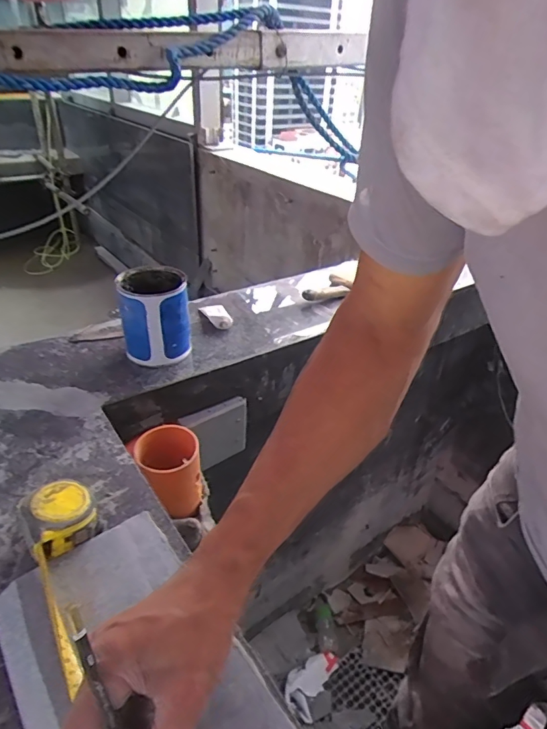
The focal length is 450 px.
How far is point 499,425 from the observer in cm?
151.8

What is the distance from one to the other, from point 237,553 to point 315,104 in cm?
132.6

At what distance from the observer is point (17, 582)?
38.4 centimetres

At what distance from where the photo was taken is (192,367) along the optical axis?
70.3 cm

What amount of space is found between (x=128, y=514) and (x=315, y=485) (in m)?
0.23

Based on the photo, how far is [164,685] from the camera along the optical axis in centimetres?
26.8

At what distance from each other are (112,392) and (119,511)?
0.21m

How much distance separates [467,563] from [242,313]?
1.788 ft

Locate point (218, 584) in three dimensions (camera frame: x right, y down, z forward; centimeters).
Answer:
(-3.6, 14.7, 30.0)

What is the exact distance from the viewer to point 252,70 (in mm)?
1122

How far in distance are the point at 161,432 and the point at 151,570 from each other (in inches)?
9.17

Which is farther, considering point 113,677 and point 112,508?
point 112,508

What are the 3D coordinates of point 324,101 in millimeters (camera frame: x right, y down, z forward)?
(149, -766, 1312)

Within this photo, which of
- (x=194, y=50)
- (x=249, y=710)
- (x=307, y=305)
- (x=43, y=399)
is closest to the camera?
(x=249, y=710)

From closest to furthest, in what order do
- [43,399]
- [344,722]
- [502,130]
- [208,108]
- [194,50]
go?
[502,130]
[43,399]
[194,50]
[344,722]
[208,108]

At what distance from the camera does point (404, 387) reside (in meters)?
0.38

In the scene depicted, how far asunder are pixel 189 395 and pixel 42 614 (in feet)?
1.21

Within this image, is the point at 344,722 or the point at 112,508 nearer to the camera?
the point at 112,508

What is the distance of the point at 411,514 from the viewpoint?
6.041 ft

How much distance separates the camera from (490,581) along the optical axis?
0.45m

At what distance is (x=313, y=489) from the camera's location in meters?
0.35

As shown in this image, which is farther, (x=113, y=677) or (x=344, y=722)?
(x=344, y=722)

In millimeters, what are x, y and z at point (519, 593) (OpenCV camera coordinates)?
(233, 217, 427)
